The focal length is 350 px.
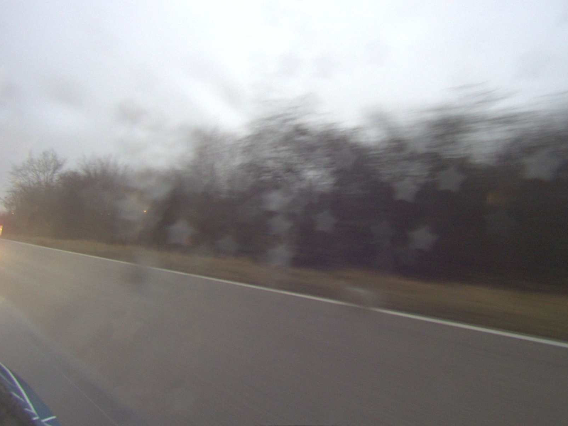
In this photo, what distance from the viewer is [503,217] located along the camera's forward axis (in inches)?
342

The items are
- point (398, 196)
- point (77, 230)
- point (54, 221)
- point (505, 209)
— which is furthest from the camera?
point (54, 221)

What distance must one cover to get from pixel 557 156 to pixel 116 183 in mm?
27770

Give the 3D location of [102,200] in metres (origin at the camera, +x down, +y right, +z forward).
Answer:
(-0.93, -14.17, 28.40)

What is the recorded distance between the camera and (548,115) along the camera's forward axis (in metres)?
8.22

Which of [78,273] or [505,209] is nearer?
[505,209]

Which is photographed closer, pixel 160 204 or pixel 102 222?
pixel 160 204

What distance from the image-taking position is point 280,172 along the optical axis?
47.4 feet

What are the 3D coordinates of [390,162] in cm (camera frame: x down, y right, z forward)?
(-146, 315, 1034)

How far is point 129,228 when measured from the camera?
2367 cm

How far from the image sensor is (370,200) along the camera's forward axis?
427 inches

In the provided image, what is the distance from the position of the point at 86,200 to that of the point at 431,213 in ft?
95.3

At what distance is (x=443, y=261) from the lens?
8591 mm

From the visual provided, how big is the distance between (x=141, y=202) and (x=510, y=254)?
21.9 meters

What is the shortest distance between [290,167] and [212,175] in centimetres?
839

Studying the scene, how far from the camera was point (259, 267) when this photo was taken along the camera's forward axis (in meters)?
11.3

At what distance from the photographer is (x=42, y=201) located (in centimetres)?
4056

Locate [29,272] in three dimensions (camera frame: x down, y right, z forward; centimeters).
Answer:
(165, -726, 1049)

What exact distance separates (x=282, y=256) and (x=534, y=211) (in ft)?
25.8

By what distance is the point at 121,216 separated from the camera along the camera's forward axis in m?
23.7

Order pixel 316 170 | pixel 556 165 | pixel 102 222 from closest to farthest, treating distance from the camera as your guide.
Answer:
pixel 556 165 → pixel 316 170 → pixel 102 222

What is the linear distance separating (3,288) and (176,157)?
1323 centimetres

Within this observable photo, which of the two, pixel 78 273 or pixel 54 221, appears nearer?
pixel 78 273
